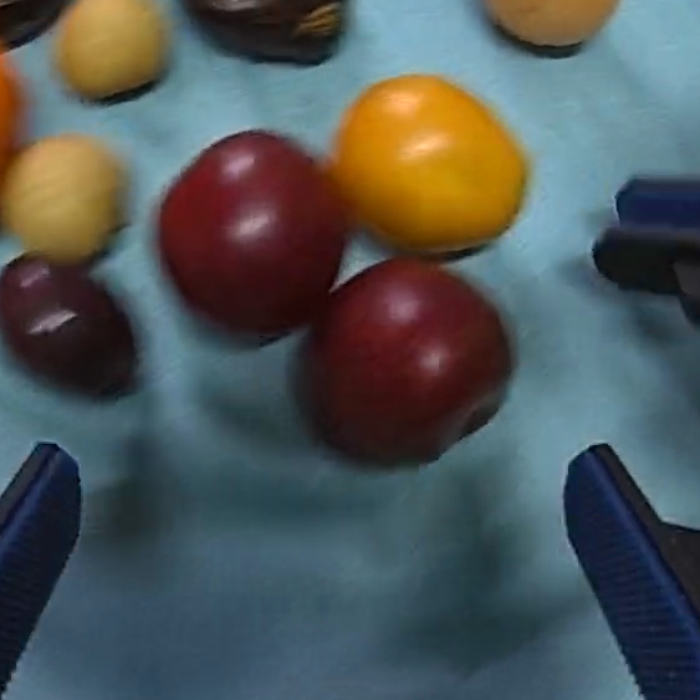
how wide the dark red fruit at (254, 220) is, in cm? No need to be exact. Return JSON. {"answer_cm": 4}
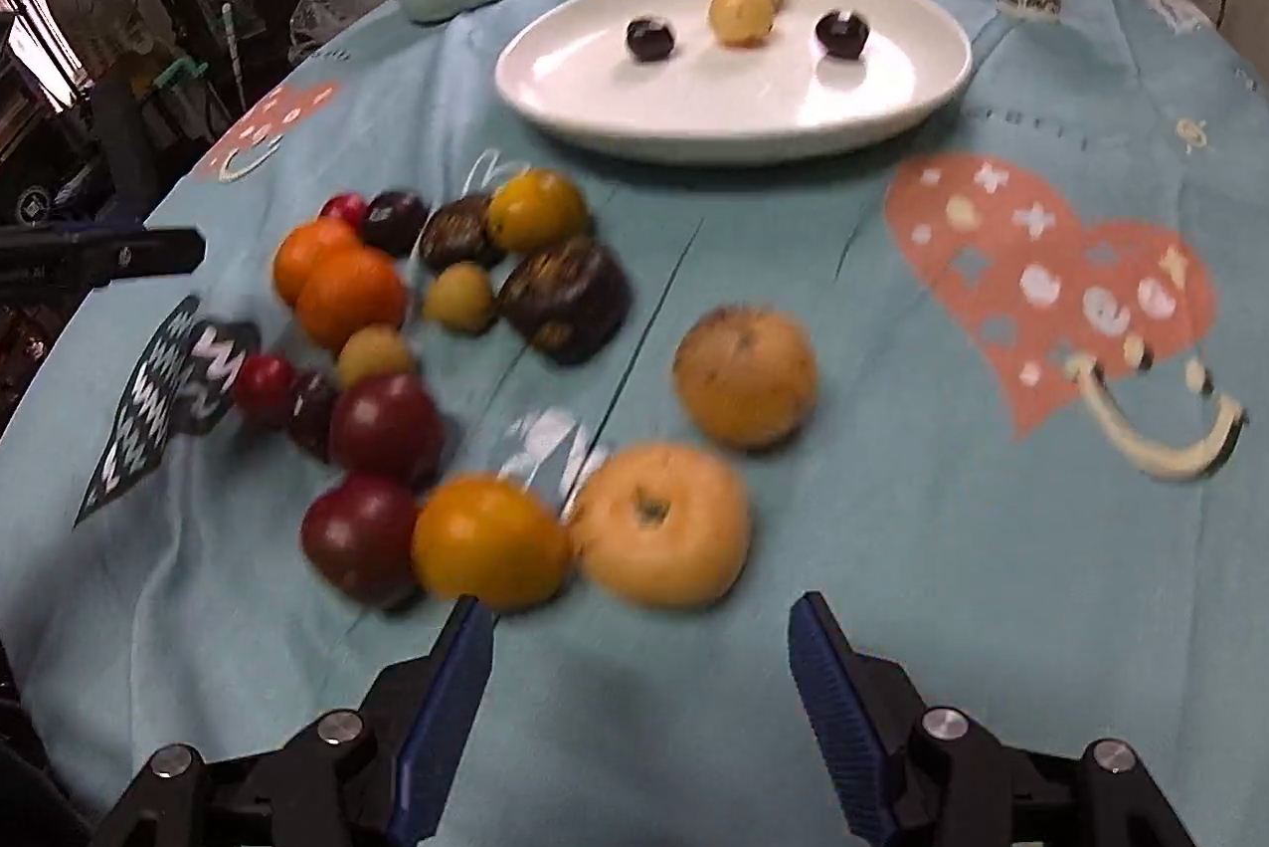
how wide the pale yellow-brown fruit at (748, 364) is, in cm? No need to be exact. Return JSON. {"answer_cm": 4}
